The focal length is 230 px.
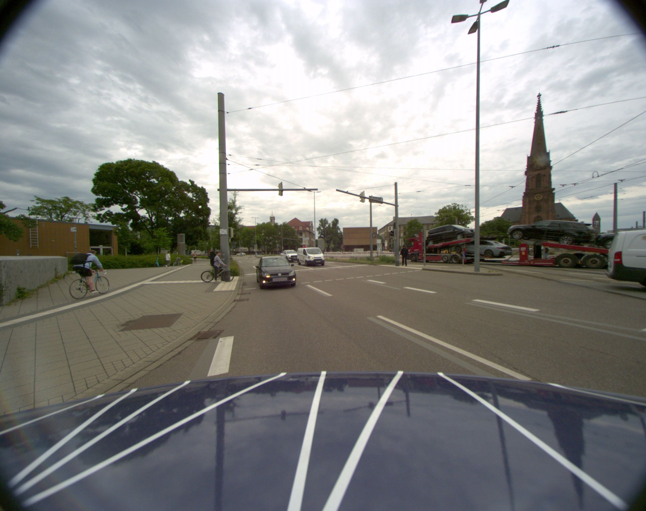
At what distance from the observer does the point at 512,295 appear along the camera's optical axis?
7.51 metres

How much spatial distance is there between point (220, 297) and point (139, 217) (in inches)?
2107

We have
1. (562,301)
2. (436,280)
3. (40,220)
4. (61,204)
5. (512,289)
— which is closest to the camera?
(562,301)

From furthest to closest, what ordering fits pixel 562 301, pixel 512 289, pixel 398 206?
1. pixel 398 206
2. pixel 512 289
3. pixel 562 301

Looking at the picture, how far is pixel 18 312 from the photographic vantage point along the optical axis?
6.43 meters

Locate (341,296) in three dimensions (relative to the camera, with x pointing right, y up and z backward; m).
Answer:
(0.63, -1.44, -8.47)

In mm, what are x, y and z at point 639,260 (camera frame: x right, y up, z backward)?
(9178, -83, -6600)

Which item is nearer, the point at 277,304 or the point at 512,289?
the point at 277,304

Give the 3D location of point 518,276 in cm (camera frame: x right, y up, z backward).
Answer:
(1037, -97, -1212)

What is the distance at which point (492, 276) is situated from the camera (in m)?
11.5

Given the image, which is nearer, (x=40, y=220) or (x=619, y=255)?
(x=619, y=255)

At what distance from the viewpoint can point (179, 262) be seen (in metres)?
27.6

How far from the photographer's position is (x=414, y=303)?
22.8 ft

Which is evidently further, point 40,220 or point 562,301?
point 40,220

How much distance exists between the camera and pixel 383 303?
7.15 m

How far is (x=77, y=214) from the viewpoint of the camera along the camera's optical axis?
188 feet

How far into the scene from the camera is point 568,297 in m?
7.00

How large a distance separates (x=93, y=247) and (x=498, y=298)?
39.0 m

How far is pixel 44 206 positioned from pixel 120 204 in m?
25.3

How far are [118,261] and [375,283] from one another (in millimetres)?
26567

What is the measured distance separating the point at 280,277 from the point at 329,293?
2.29 m

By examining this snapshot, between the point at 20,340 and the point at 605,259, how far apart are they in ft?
49.7

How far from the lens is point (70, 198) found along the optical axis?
58.8 m
